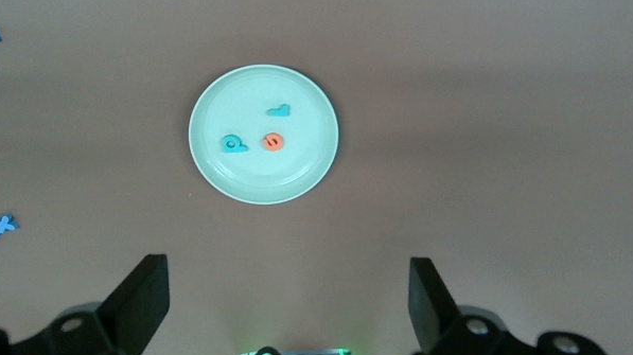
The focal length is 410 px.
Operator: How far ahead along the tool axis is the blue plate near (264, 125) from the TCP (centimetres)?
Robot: around 40.3 cm
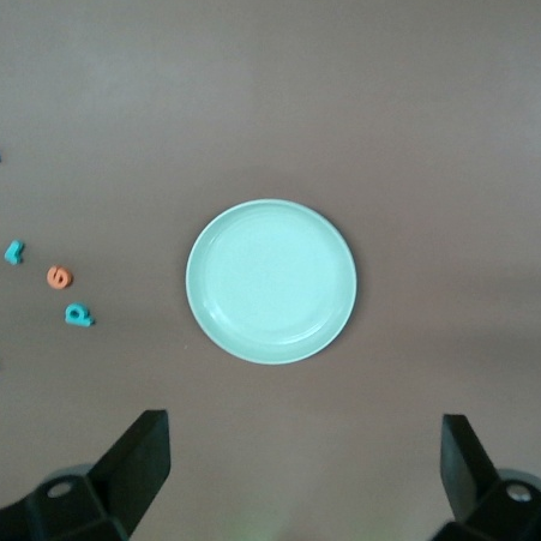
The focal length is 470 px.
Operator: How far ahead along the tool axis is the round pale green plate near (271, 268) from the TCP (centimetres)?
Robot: around 39.6 cm
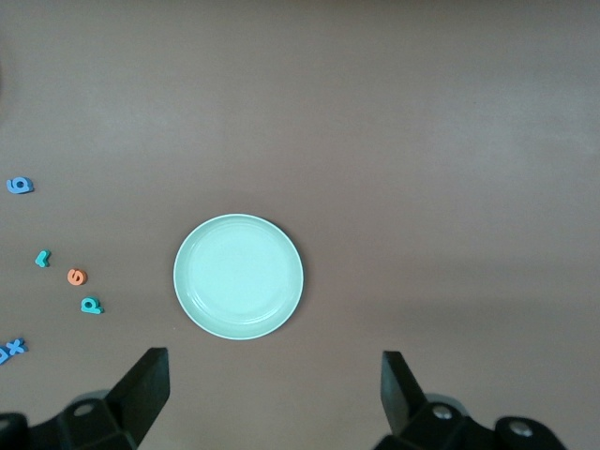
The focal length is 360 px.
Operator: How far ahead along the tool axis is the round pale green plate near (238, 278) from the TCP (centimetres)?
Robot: around 40.6 cm
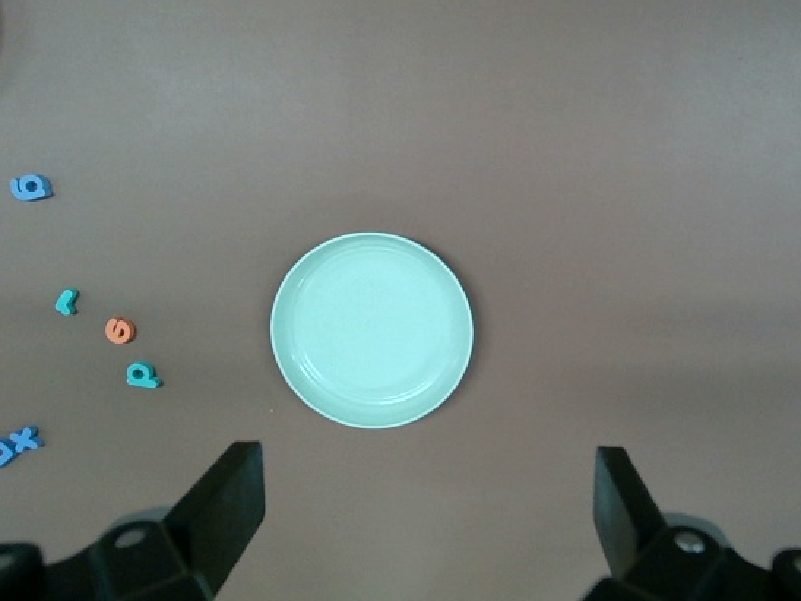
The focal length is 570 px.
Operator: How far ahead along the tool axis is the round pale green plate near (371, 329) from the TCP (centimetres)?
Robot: around 40.6 cm
